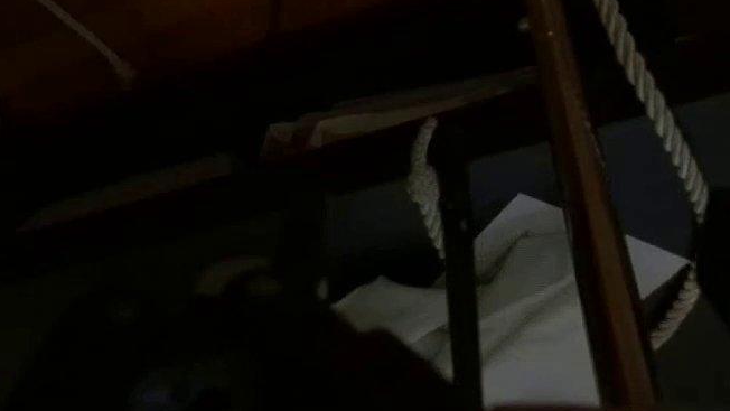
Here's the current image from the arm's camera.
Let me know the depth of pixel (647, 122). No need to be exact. approx. 435 mm
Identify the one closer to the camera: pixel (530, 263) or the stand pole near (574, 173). the stand pole near (574, 173)
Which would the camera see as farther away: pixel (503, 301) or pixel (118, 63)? pixel (118, 63)
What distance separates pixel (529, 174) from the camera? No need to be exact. approx. 470 mm
